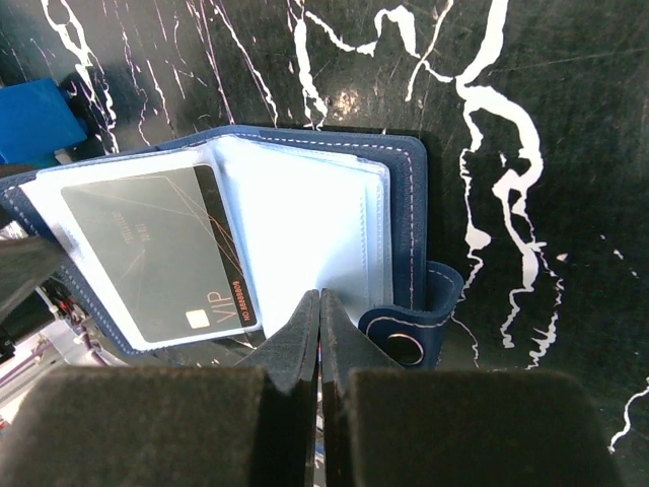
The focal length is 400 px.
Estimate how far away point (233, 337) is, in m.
0.249
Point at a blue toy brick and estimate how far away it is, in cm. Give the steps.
Pixel: (39, 126)
Endpoints: (28, 82), (45, 154)
Apparent size = √((45 - 28)² + (154 - 82)²) = 74 px
Physical size ≈ 3.4 cm
Depth = focal length × physical size / apparent size = 400 × 3.4 / 74 = 18.4 cm
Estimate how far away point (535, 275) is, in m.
0.108
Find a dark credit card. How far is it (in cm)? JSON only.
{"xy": [156, 230], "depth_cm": 15.1}
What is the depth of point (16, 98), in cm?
18.3
